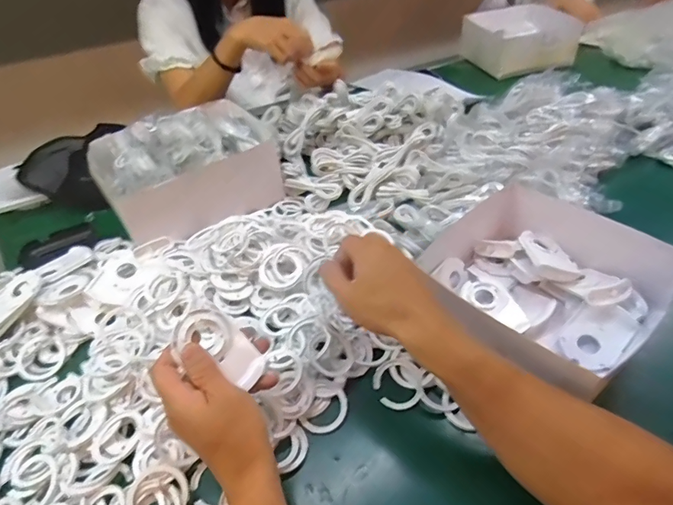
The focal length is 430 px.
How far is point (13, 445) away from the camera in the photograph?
0.43 meters

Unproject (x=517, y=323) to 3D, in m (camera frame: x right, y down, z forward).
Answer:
(0.204, 0.080, 0.480)

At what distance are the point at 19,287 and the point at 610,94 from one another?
0.95m

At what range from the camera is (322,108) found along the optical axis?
742 mm

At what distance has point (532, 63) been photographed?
3.280ft

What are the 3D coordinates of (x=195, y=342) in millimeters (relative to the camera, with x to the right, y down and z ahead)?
(-123, 79, 373)

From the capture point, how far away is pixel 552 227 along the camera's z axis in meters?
0.54

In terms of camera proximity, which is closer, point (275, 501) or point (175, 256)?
point (275, 501)

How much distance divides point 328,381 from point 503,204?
32.2 cm

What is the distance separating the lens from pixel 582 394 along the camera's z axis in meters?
0.36

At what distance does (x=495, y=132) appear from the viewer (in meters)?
0.66

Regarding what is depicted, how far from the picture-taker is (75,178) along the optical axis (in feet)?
2.34

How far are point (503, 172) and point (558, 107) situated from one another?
21.2 centimetres

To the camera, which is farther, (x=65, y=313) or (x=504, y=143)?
(x=504, y=143)

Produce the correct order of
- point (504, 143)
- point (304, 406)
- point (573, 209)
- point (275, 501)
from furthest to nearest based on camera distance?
1. point (504, 143)
2. point (573, 209)
3. point (304, 406)
4. point (275, 501)

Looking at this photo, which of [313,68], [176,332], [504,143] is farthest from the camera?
[313,68]

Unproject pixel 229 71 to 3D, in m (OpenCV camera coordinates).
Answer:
(-0.203, -0.343, 0.806)

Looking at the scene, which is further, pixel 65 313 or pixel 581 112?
pixel 581 112

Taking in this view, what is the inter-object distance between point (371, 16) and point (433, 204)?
4.907 ft

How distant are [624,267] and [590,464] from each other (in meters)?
0.28

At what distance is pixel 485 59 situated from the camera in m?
1.09

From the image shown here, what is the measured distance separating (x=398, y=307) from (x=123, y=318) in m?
0.37

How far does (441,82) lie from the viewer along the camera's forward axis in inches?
37.68
